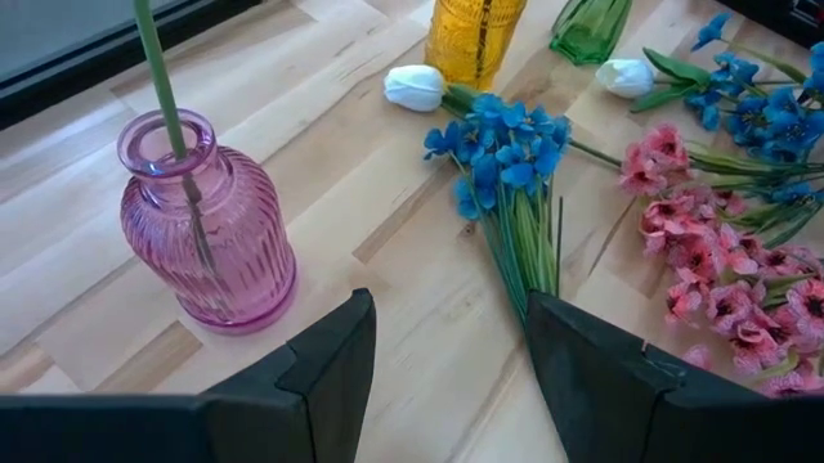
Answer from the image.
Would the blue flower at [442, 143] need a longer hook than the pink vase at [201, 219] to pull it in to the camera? yes
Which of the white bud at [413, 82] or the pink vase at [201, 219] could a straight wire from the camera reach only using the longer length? the white bud
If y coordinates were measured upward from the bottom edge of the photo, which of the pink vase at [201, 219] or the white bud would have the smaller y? the pink vase
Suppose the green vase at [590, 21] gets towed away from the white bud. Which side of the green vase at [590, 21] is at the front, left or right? right
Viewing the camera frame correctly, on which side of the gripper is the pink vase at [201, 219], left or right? left
